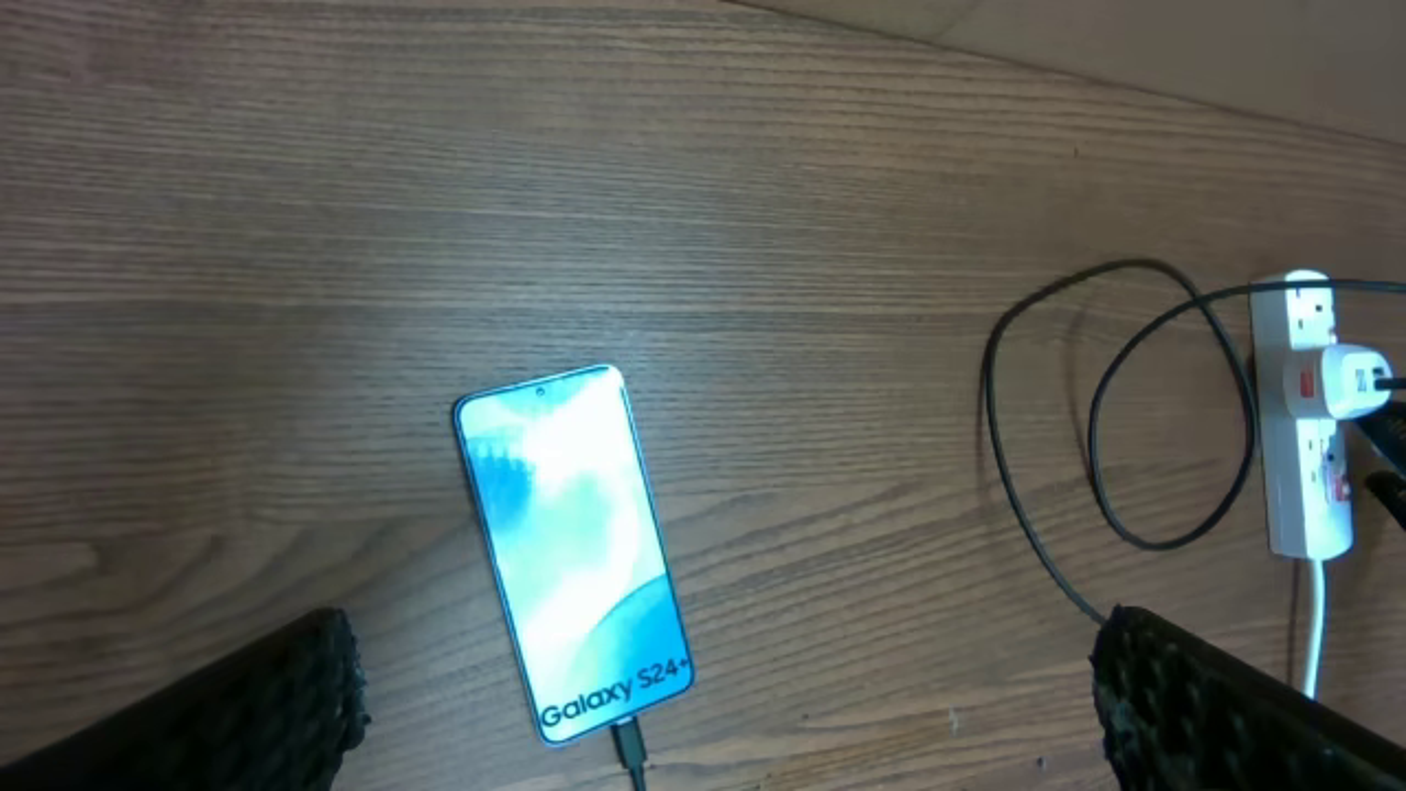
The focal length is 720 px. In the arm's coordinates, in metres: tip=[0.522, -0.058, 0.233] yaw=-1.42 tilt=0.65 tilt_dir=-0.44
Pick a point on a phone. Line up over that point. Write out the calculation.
Phone: pixel (581, 559)
Where the gripper would land: (490, 508)
Offset right in the image ≈ 0.040 m
Offset up in the image ≈ -0.023 m
Image right, in the arm's axes = (cos(yaw), sin(yaw)) = (cos(-1.42), sin(-1.42)) = (0.150, -0.989)
Image up, in the arm's axes = (-sin(yaw), cos(yaw)) = (0.989, 0.150)
Move = offset right × image right + offset up × image up = 0.040 × (0.150, -0.989) + (-0.023) × (0.989, 0.150) = (-0.017, -0.043) m
New position = tip + move = (0.522, -0.058) + (-0.017, -0.043) = (0.505, -0.101) m
Length of the move = √((-0.017)² + (-0.043)²) = 0.046 m
Lined up already (within 0.02 m)? 0.046 ≥ 0.02, so no
